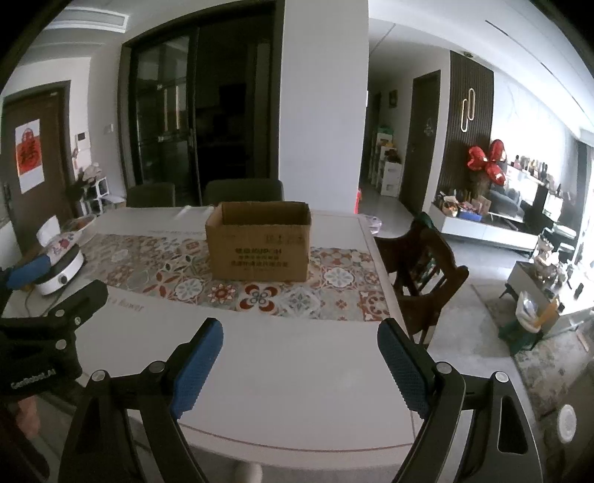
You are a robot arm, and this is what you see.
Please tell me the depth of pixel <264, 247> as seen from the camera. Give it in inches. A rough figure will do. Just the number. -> 19
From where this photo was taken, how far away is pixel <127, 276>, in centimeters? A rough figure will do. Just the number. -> 52
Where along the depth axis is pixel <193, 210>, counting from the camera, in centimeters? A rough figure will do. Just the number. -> 93
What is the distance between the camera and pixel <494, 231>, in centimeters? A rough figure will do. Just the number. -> 199
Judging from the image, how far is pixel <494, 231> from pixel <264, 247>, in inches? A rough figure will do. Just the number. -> 111
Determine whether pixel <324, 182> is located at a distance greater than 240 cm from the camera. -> No.
